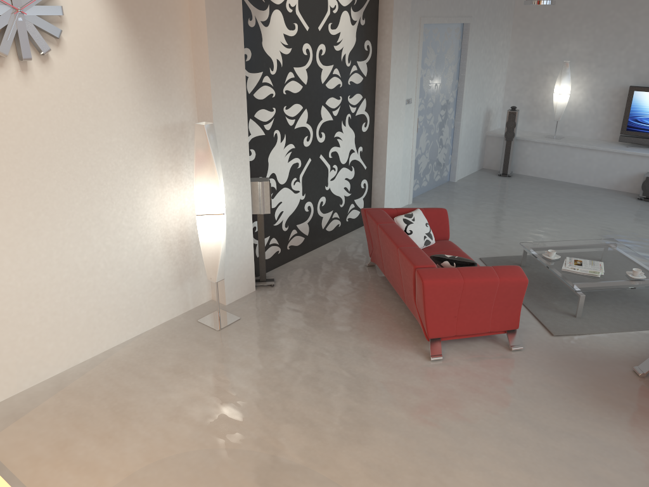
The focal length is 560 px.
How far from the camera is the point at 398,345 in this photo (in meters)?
4.74

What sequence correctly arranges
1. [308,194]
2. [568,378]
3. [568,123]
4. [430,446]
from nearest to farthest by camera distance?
[430,446] < [568,378] < [308,194] < [568,123]

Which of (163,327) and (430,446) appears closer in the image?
(430,446)

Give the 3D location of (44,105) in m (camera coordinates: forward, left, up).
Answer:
(3.78, 1.89, 0.93)

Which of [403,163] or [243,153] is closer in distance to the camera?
[243,153]

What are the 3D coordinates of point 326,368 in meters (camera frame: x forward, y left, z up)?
(4.43, -0.01, -0.98)

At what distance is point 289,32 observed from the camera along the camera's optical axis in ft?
18.0

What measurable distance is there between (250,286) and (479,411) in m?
2.57

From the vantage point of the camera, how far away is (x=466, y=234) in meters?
7.14

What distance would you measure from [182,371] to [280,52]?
10.2 ft

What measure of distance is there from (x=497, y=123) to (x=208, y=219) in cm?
729

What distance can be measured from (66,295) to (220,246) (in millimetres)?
1232

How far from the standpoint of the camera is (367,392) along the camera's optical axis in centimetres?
414

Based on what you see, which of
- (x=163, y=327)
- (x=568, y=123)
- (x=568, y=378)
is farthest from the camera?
(x=568, y=123)

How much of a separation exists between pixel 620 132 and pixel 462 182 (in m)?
2.70

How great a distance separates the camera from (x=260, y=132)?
5.48 m

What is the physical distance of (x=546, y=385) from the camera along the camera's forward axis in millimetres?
4231

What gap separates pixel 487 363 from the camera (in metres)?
4.50

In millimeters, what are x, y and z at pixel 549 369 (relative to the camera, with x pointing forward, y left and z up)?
(4427, -1775, -991)

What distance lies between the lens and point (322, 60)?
5.96 m

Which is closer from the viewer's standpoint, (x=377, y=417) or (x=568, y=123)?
(x=377, y=417)

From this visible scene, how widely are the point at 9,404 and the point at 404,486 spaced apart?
281cm

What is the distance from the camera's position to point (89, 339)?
14.7 feet
